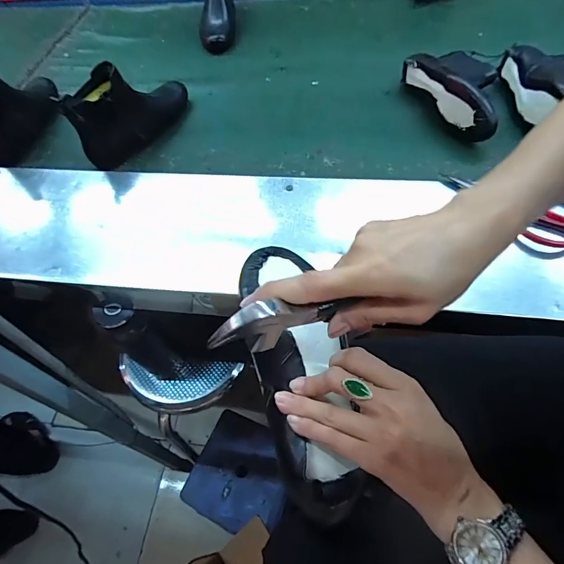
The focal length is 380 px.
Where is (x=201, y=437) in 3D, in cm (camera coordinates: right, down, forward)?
(-23.9, 46.4, 114.0)

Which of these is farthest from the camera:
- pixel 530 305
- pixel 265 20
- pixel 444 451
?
pixel 265 20

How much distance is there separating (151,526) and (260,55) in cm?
121.8

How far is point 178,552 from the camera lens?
3.207ft

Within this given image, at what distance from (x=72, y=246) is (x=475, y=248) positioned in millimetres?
556

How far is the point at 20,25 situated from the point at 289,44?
0.915 meters

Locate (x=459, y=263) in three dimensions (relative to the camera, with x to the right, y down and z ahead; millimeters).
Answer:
(109, -11, 235)

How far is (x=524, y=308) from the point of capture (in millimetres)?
463

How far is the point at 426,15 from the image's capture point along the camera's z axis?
932 millimetres

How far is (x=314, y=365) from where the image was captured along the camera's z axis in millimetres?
323

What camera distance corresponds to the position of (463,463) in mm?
260

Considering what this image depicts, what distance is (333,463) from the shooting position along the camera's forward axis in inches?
10.89

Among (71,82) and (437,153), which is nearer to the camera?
(437,153)

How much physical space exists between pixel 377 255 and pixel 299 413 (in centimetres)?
13.7

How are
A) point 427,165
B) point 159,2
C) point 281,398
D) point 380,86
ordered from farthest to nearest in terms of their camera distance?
1. point 159,2
2. point 380,86
3. point 427,165
4. point 281,398

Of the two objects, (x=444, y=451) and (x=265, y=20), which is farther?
(x=265, y=20)

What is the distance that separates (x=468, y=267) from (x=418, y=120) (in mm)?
602

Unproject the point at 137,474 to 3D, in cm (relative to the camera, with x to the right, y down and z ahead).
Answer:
(-43.9, 58.4, 116.6)

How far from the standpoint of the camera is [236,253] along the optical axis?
1.813 ft

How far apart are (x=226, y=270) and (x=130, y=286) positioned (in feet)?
0.446

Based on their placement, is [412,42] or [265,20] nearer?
[412,42]

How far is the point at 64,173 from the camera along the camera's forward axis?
2.206 feet

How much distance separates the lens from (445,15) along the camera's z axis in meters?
0.933
